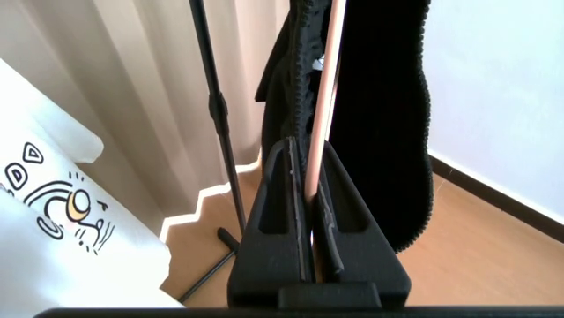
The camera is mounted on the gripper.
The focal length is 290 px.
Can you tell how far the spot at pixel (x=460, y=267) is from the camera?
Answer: Around 1159mm.
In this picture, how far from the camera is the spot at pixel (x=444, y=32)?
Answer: Around 1019mm.
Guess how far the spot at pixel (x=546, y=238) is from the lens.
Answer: Around 1205mm.
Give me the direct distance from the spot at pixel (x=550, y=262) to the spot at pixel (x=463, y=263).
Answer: Around 340mm.
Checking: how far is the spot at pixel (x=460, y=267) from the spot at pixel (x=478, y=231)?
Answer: Around 205mm.
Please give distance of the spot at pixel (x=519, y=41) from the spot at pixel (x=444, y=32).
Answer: Around 226mm.
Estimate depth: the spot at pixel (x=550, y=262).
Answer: Around 1141mm.
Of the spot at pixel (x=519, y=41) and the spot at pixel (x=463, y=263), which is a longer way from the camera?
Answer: The spot at pixel (x=463, y=263).
